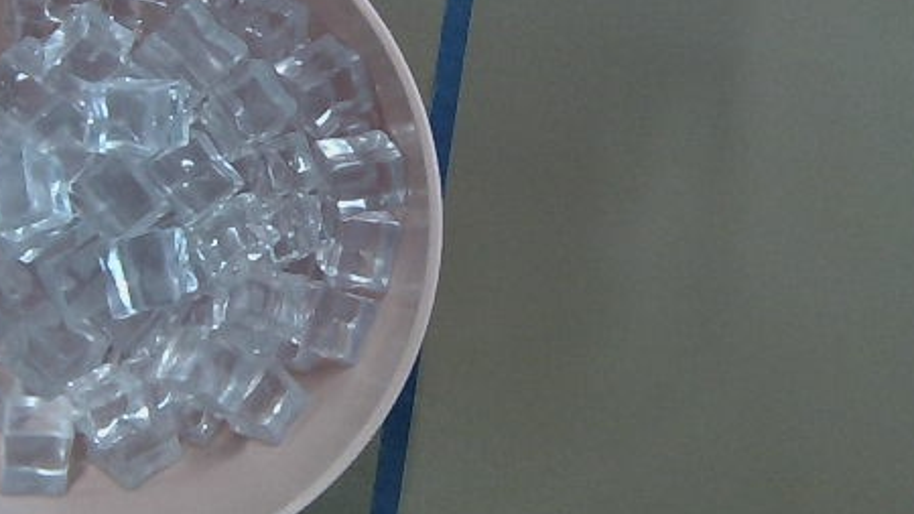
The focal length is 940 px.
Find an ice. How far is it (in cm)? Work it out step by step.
Position in the image: (33, 433)
Opposite edges: (33, 492), (39, 399)
Span in pixels = sqrt((39 - 33)^2 + (492 - 399)^2) = 93 px
Actual span ≈ 2.9 cm
Distance = focal length * actual span / span in pixels = 940 * 2.9 / 93 = 29.3 cm
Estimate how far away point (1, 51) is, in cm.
32.3
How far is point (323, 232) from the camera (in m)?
0.30
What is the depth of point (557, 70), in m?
0.35
